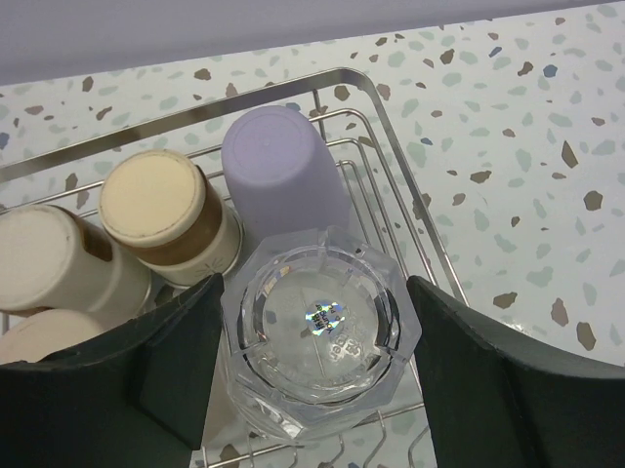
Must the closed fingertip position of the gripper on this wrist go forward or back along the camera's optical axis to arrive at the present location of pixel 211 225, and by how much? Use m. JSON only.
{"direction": "forward", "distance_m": 0.099}

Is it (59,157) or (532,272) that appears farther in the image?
(532,272)

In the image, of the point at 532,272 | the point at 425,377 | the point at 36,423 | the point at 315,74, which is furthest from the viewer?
the point at 532,272

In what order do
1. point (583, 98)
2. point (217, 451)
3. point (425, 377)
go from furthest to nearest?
point (583, 98), point (217, 451), point (425, 377)

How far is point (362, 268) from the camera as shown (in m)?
0.133

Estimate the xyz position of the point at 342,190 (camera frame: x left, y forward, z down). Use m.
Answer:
(-0.015, 0.260, -0.033)

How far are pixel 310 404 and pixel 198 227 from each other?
14.6cm

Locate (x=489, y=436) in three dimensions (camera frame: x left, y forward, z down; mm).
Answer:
(-35, 78, 40)

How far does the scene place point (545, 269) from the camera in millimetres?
300

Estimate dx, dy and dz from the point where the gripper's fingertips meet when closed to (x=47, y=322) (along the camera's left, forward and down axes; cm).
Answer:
(11.2, 0.9, 1.6)

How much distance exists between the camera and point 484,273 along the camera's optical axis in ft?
0.996

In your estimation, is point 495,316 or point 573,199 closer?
point 495,316

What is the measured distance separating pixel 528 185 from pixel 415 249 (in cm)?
11.3

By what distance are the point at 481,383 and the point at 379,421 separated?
21.9 centimetres

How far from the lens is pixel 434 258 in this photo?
31.2 centimetres

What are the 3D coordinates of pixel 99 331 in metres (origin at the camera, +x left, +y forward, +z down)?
(0.091, 0.156, 0.037)

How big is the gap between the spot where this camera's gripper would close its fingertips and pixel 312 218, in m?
0.090

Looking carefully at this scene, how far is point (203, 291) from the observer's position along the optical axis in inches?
4.84

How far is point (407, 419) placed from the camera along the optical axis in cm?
27.5

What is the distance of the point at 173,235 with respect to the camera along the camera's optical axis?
0.224 metres

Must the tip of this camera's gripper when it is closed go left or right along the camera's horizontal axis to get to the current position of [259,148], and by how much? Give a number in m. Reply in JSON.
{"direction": "left", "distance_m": 0.031}

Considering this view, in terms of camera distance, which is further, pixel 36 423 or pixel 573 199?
pixel 573 199

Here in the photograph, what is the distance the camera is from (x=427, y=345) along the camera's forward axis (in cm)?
12.3

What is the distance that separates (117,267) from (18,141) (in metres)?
0.243

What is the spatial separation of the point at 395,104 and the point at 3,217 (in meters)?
0.316

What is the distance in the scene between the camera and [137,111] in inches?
15.34

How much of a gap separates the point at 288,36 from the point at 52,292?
13.00 inches
